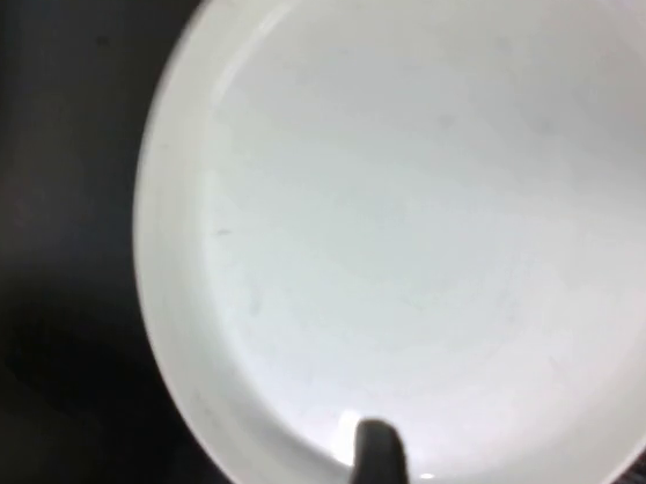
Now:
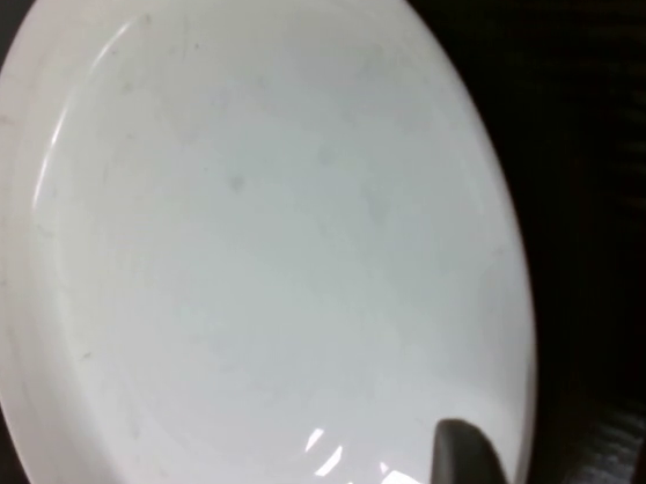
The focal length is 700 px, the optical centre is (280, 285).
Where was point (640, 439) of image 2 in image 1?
moved
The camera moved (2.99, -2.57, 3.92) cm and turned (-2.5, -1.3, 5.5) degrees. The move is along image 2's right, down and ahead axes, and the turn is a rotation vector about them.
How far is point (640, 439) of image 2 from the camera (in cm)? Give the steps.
Match in image 1: it moved, so can't triangulate
Estimated depth ≈ 12.5 cm
